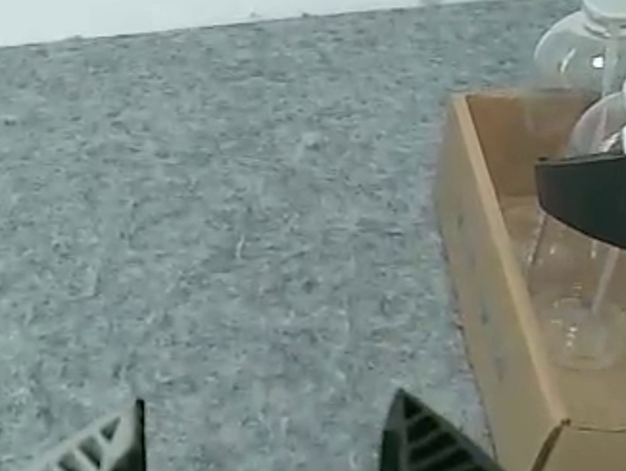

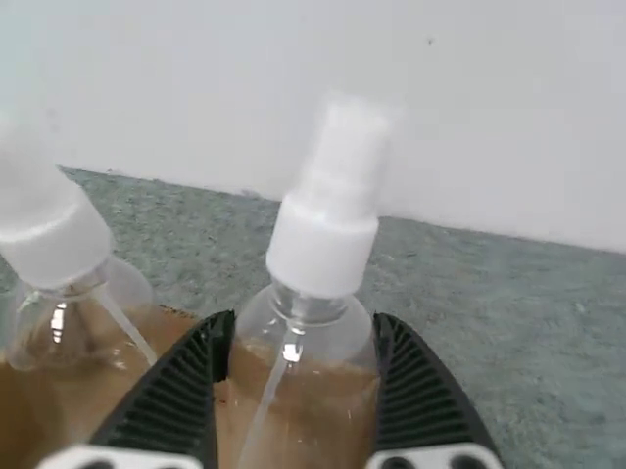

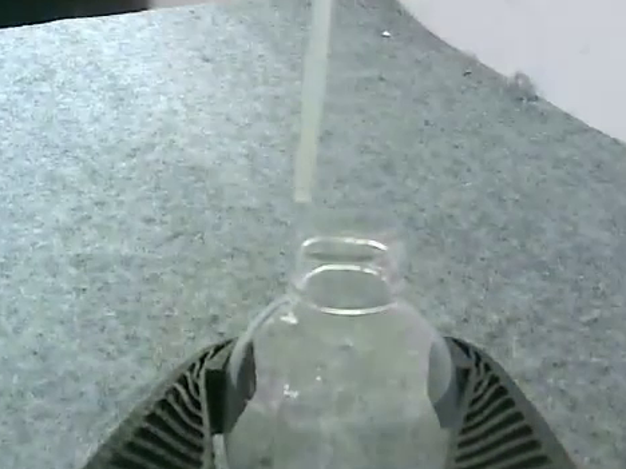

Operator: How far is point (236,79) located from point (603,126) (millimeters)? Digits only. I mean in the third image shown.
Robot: 260
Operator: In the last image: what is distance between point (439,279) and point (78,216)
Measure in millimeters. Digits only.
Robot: 188
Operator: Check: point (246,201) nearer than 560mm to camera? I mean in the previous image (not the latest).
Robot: yes
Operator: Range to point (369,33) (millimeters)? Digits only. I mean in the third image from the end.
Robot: 527
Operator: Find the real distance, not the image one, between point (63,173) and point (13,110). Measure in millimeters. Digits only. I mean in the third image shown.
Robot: 73
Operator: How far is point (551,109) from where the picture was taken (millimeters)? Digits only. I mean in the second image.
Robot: 301
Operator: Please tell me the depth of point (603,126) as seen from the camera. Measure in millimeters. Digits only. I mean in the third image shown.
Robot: 414
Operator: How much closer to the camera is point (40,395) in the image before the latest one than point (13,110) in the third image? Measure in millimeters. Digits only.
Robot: 213
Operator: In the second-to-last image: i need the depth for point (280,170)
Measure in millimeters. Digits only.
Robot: 370
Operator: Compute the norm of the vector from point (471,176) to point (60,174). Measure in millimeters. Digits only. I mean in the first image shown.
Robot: 201
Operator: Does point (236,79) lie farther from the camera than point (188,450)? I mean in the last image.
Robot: yes
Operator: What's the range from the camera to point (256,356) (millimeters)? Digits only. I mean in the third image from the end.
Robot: 331
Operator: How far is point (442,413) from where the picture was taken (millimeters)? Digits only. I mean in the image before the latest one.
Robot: 87
